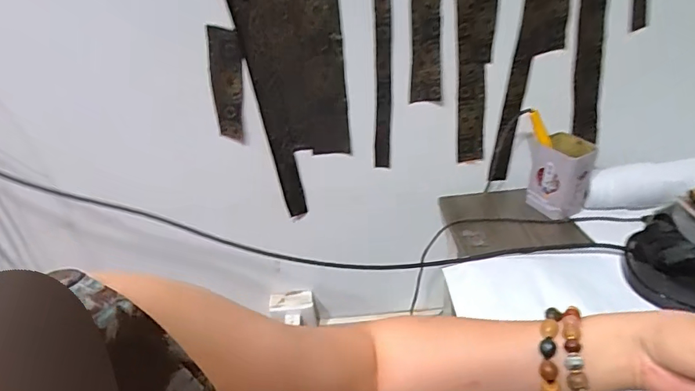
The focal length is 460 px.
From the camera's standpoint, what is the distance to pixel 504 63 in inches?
26.56

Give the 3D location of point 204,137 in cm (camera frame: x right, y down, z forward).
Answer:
(-23.2, -9.5, 75.5)

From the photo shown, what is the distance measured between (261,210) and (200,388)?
0.604 meters

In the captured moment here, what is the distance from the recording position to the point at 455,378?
1.220 ft

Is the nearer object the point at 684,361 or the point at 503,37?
the point at 684,361

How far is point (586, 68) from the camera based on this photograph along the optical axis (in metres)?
0.696

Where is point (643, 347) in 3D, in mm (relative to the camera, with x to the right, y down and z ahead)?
(214, 110, 336)

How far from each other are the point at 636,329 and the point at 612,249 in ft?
1.101

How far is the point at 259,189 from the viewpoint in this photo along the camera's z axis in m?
0.794

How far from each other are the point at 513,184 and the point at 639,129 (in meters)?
0.214

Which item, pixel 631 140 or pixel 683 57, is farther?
pixel 631 140

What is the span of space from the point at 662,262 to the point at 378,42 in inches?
17.98

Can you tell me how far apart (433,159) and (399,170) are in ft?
0.201

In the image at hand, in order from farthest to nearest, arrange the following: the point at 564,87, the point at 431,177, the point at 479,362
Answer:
the point at 431,177 → the point at 564,87 → the point at 479,362

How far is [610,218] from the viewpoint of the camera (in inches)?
29.14

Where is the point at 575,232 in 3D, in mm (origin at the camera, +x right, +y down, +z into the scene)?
(364, 59, 741)

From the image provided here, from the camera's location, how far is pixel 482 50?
0.678 m

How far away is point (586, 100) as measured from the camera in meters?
0.729

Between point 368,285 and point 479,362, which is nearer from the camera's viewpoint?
point 479,362

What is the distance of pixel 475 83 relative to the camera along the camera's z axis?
2.306 feet

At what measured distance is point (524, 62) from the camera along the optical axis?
26.80 inches

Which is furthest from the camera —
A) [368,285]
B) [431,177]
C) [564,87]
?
[368,285]

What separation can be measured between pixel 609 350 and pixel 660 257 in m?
0.298
